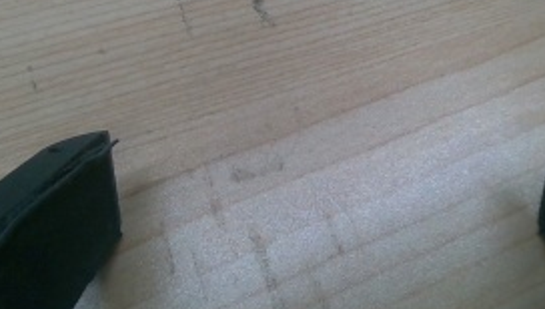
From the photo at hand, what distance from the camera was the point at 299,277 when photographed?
96 millimetres

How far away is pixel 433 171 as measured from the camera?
0.103 m

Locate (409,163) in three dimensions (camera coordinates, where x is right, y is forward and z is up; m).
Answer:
(0.033, 0.104, -0.002)

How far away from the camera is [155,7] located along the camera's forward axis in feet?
0.407

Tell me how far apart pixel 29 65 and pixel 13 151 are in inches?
1.00

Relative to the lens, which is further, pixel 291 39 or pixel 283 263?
pixel 291 39

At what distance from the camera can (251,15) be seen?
12.2 cm

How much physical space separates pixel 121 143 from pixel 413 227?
0.073m

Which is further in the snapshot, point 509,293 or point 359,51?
point 359,51

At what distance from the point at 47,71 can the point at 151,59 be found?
0.028 metres

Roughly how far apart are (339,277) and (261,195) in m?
0.025

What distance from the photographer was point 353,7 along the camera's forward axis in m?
0.122

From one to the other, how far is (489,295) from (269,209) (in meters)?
0.051

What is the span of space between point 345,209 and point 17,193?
6.6cm

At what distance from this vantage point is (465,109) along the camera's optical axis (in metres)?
0.109

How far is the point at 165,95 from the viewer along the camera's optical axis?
0.372 ft

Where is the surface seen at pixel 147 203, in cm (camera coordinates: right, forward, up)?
(-2.9, 10.3, -1.1)

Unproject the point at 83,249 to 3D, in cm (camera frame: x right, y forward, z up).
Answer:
(-3.1, 7.4, -1.6)

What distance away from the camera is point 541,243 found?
0.316 ft

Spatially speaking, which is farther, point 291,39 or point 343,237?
point 291,39

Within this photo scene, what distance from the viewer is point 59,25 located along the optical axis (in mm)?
122
